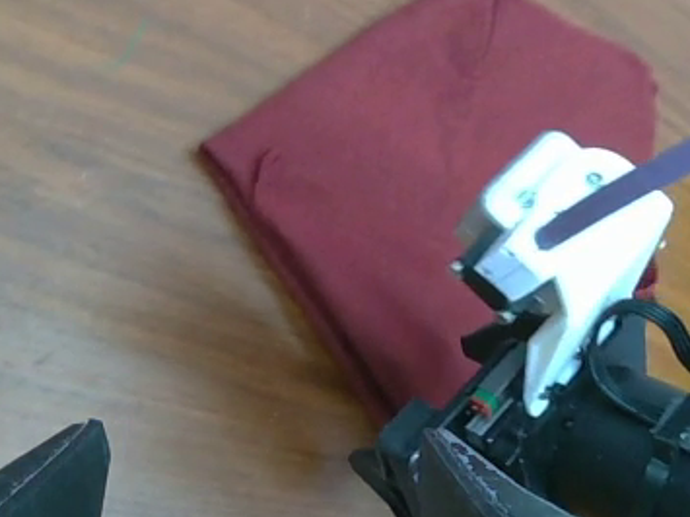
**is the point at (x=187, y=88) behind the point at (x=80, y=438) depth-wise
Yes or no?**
Yes

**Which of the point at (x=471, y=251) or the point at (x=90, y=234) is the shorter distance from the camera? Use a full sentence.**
Looking at the point at (x=471, y=251) and the point at (x=90, y=234), what sits nearer the lens is the point at (x=471, y=251).

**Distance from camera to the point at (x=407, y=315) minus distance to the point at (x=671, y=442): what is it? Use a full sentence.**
The difference in camera distance, the point at (x=407, y=315) minus the point at (x=671, y=442), is 166 mm.

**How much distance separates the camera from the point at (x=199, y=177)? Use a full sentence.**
Measured from the camera, the point at (x=199, y=177) is 346 mm away.

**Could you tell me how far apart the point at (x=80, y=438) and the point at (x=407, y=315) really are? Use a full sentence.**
The vector from the point at (x=80, y=438) to the point at (x=407, y=315) has a length of 283 mm.

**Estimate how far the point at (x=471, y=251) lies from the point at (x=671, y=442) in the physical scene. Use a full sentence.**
As the crow flies, the point at (x=671, y=442) to the point at (x=471, y=251) is 87 mm.

